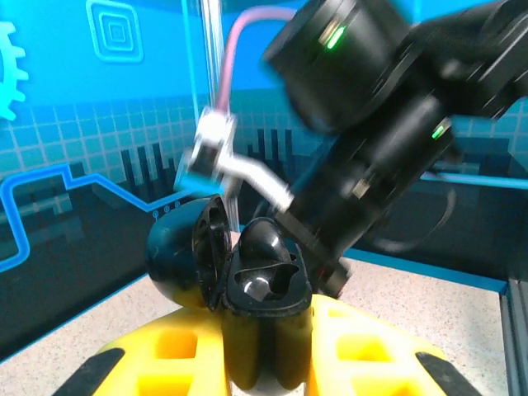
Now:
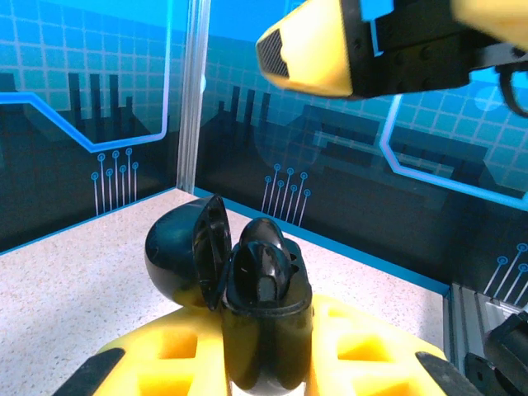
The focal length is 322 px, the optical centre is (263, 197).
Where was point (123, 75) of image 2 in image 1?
[163, 142]
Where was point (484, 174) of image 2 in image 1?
[512, 164]
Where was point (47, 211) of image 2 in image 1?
[119, 268]
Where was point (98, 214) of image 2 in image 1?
hidden
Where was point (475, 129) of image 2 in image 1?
[492, 124]
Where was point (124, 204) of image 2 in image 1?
hidden
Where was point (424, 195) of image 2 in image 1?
[456, 196]
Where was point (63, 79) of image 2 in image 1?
[117, 157]
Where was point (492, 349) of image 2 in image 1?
out of view
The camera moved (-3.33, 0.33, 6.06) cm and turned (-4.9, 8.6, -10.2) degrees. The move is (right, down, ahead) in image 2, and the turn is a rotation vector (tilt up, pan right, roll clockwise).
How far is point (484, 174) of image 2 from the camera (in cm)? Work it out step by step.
Same point in image 1: (512, 164)
Lens distortion: small
Corrected for the turn = (512, 164) rotated by (4.9, -8.6, 10.2) degrees = (448, 177)
Parallax in x = 448 − 484 = -36 px
Pixels from centre = 448 − 263 = 185 px
Depth = (focal length × move right − pixels from centre × move ahead) ÷ parallax = (322 × (-3.33) − 185 × 6.06) ÷ (-36) = (-1072.26 − 1121.1) ÷ (-36) = -2193.36 ÷ (-36) = 60.9 cm
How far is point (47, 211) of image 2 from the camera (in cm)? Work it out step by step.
Same point in image 1: (119, 268)
Lens distortion: small
Corrected for the turn = (119, 268) rotated by (4.9, -8.6, 10.2) degrees = (50, 212)
Parallax in x = 50 − 47 = 3 px, too small to triangulate
Depth by eye ≈ 62.1 cm
